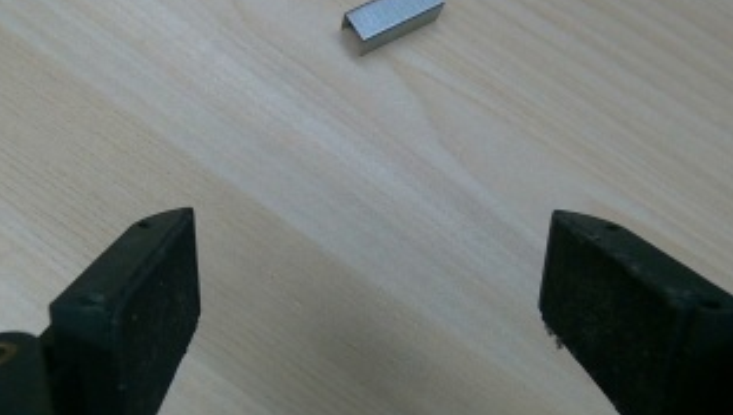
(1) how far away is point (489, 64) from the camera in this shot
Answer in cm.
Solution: Estimated at 18.8 cm.
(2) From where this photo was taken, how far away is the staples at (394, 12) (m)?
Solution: Its depth is about 0.175 m.
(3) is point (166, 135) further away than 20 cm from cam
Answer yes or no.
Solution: no
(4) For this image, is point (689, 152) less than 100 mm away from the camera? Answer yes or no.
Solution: no
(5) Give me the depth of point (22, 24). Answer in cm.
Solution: Close to 16.2 cm.
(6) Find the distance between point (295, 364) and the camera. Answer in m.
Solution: The camera is 0.151 m from point (295, 364).
